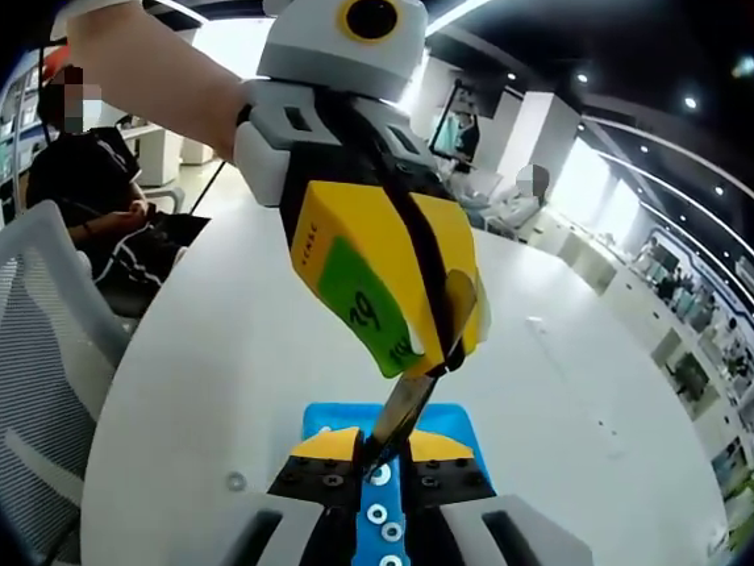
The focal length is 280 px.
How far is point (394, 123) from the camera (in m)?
0.10
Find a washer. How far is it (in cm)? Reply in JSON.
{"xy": [377, 515], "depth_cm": 15.5}
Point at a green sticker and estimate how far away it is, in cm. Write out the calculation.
Location: (350, 288)
Edge pixels: (327, 259), (412, 364)
Size in the image = √((412 - 327)² + (364 - 259)²) = 135 px
Real size ≈ 3.1 cm
Distance = focal length × real size / size in the image = 280 × 3.1 / 135 = 6.4 cm
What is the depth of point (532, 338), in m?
0.41
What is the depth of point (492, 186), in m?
2.98
